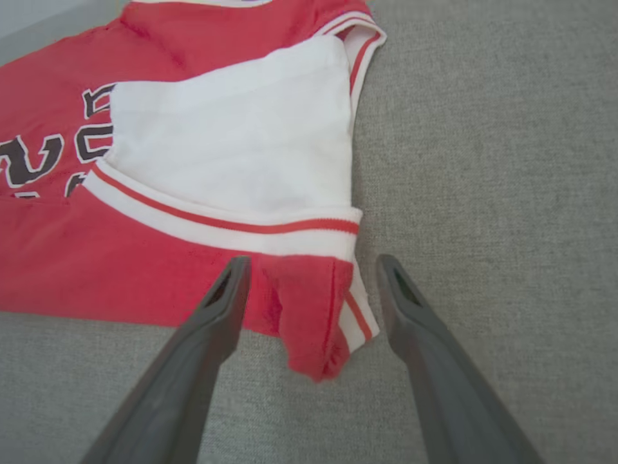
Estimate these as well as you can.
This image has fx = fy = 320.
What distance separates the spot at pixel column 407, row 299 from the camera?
8.6 centimetres
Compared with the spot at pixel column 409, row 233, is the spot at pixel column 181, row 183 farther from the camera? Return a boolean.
true
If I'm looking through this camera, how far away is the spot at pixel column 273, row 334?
12.8 centimetres
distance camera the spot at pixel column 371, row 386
11.9 centimetres
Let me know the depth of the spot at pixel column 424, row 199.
12.9 centimetres
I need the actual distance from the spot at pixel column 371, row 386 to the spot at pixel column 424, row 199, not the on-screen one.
7.7 centimetres
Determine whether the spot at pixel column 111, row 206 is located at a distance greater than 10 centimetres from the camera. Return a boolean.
true
